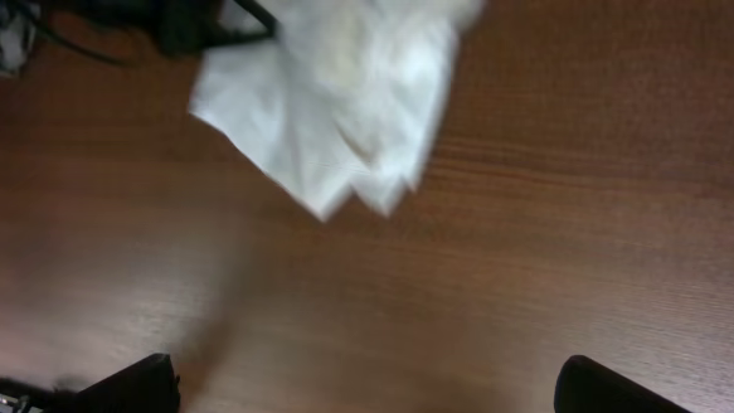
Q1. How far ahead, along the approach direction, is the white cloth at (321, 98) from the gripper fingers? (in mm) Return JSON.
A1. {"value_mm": 315}

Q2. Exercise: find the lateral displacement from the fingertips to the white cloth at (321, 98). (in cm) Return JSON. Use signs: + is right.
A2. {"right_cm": -4.3}

